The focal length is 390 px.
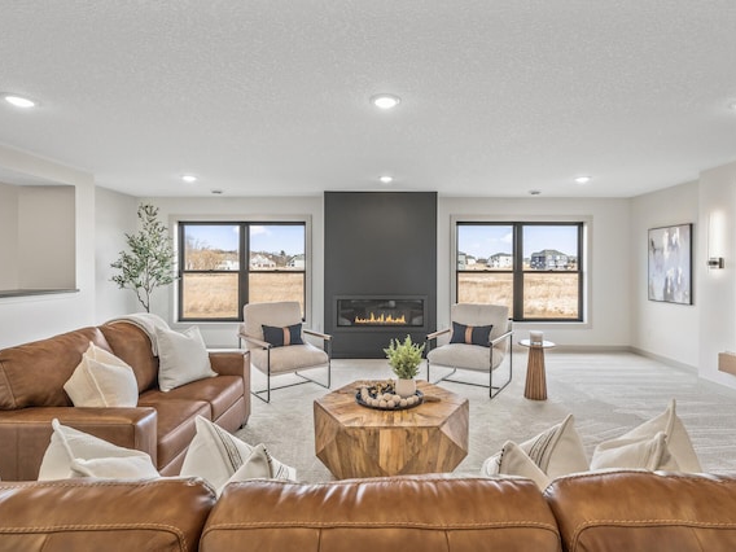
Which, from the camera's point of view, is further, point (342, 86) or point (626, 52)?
point (342, 86)

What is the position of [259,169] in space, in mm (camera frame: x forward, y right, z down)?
(4616, -1242, -1237)

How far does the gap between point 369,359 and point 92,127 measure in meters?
4.16

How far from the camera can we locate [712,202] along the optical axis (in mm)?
4192

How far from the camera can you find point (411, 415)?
238cm

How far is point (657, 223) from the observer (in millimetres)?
5504

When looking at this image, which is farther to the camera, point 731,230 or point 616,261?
point 616,261

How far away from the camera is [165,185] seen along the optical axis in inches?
221

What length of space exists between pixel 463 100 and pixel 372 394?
2056 mm

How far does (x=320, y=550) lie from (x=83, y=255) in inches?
212

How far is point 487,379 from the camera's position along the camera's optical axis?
15.3 feet

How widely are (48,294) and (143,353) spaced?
7.46 ft

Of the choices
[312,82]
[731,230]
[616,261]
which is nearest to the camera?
[312,82]

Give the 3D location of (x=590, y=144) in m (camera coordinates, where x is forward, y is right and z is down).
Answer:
(3.47, 2.02, -1.19)

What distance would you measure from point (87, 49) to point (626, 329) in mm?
7181

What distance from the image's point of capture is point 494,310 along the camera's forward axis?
471cm

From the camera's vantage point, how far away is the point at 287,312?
4731mm

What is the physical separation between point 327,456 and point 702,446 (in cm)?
279

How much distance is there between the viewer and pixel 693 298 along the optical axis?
489cm

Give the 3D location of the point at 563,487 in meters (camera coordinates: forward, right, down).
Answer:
(0.78, 0.40, 0.43)

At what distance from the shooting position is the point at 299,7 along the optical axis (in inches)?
67.1

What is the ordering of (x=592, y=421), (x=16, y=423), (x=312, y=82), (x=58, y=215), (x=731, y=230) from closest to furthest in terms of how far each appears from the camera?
(x=16, y=423)
(x=312, y=82)
(x=592, y=421)
(x=731, y=230)
(x=58, y=215)

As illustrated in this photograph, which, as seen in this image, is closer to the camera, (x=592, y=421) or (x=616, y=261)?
(x=592, y=421)
